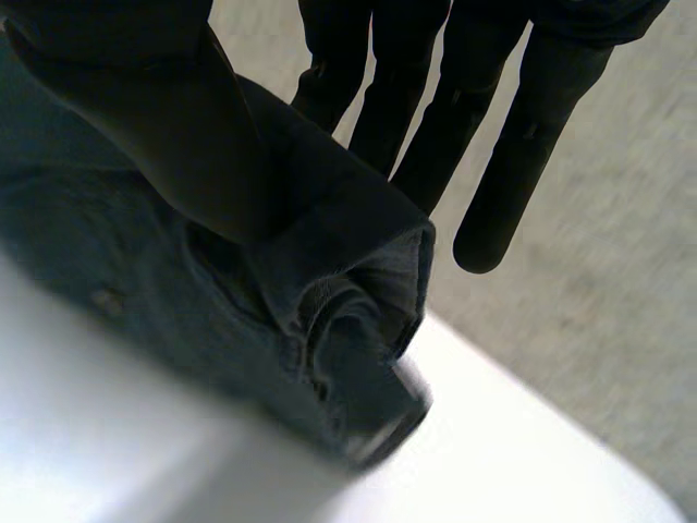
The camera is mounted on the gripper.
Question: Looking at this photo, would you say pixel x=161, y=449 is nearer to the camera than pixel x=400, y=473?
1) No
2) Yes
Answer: 2

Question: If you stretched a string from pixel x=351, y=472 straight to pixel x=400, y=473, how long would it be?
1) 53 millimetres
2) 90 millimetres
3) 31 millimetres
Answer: 1

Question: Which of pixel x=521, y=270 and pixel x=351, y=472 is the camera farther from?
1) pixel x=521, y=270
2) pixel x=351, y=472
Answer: 1

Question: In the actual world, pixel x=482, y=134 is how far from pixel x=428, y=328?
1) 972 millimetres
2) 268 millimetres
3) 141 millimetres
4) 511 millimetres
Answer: 2

